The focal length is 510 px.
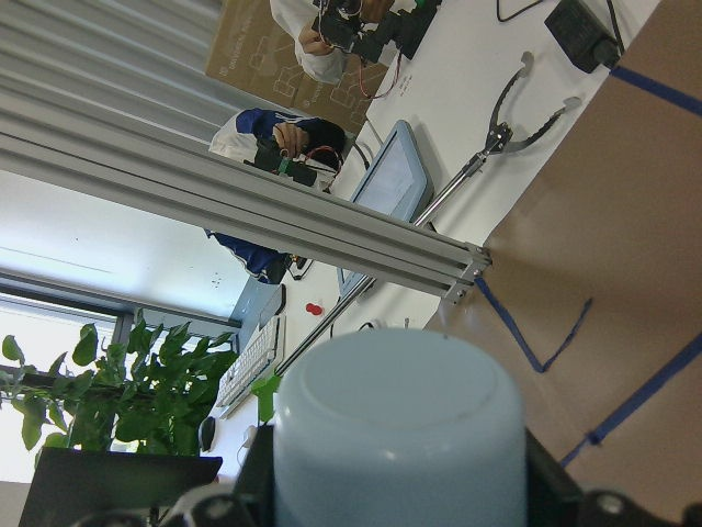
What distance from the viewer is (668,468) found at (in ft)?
1.139

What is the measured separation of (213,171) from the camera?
425mm

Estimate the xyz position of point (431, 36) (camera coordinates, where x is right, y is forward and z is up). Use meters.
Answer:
(0.152, 0.989, 0.440)

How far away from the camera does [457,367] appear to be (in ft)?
0.389

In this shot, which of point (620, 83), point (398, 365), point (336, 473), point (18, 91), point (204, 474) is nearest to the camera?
point (336, 473)

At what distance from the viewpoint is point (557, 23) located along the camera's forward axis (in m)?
0.635

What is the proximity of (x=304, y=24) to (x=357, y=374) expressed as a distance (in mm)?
1458

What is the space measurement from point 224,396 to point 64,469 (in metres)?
0.603

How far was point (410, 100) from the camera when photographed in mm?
996

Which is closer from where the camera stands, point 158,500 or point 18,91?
point 18,91

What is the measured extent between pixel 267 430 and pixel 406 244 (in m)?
0.385

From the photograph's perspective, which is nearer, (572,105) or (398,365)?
(398,365)

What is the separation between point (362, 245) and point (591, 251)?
207 mm

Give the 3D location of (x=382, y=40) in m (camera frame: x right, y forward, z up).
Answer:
(0.059, 1.042, 0.456)

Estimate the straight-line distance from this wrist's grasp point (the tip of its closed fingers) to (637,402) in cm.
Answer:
30.0

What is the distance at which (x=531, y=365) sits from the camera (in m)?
0.474

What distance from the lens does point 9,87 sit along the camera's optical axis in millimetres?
368

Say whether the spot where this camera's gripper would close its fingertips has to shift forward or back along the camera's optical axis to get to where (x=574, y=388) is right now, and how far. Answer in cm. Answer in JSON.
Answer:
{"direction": "forward", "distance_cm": 26.9}

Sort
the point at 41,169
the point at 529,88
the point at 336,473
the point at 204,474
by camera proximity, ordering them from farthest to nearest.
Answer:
the point at 204,474
the point at 529,88
the point at 41,169
the point at 336,473

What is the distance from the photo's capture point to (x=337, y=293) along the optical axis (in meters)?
1.056

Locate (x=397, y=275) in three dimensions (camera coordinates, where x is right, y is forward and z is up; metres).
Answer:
(0.046, 0.534, -0.012)

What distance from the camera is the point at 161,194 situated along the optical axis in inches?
16.73

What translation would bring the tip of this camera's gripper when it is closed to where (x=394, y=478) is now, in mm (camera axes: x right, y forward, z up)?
(-4, -65, 17)

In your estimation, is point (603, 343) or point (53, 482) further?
point (53, 482)

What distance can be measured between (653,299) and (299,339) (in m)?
0.872

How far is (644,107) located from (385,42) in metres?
0.710

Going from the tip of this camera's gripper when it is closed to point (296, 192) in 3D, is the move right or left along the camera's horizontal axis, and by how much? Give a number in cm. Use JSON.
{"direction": "left", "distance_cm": 6.3}
